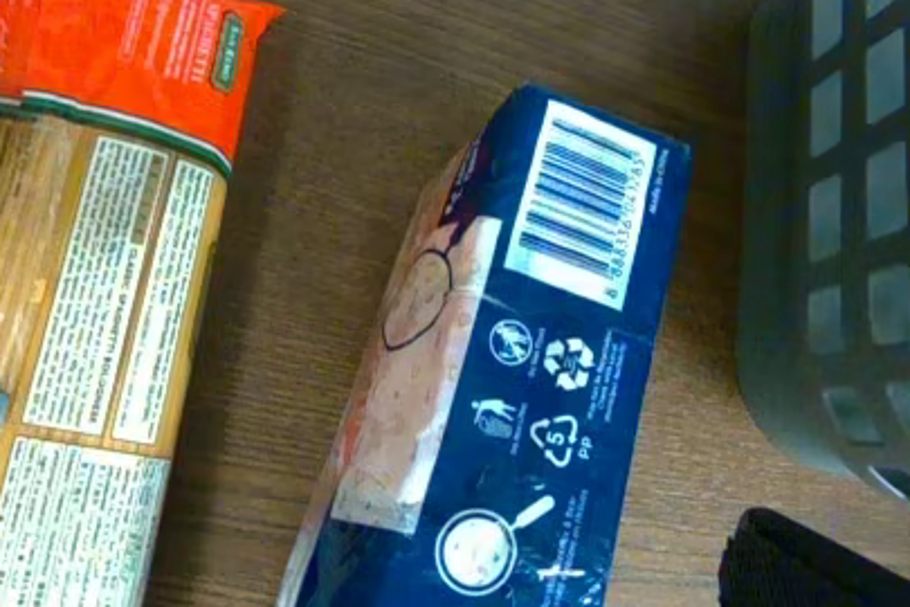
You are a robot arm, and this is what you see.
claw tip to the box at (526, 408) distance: 0.074 m
